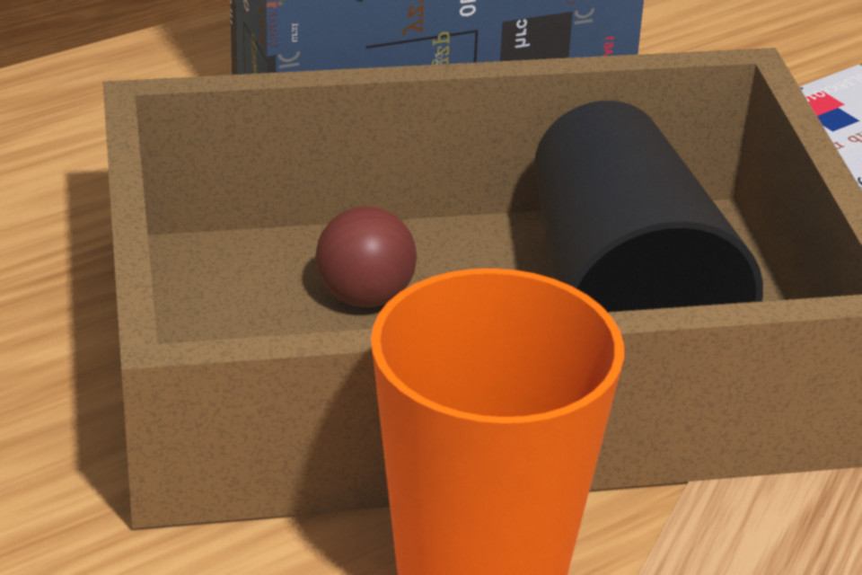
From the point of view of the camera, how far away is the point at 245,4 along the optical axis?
936 millimetres

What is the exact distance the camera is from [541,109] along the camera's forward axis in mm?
895

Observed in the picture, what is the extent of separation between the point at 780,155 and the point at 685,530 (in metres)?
0.195

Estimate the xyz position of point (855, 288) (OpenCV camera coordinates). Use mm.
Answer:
(167, 1, 797)

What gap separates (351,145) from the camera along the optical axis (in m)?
0.890

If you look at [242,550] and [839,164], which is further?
[839,164]

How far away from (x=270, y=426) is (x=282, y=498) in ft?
0.116

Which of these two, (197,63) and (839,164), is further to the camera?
(197,63)

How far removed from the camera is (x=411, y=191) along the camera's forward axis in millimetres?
910

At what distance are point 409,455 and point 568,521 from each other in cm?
6.2

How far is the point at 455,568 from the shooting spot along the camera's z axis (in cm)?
68.3

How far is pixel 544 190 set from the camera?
85.5cm

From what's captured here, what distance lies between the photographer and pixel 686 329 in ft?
2.423

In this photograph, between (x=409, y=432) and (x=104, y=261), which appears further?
(x=104, y=261)

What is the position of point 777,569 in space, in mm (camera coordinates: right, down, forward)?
(128, 104, 746)

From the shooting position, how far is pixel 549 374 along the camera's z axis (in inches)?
27.95

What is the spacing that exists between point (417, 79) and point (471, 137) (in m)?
0.040
